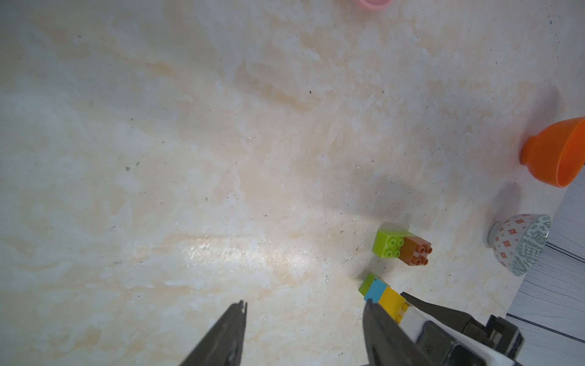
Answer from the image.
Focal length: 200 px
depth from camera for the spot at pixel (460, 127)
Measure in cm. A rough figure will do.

30

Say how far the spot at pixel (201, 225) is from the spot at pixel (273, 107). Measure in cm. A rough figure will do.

12

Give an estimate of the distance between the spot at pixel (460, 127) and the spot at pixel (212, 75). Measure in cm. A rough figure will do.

33

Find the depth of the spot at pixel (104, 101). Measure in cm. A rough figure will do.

14

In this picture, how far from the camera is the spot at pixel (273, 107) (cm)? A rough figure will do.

19

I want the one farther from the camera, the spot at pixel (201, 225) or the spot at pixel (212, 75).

spot at pixel (201, 225)

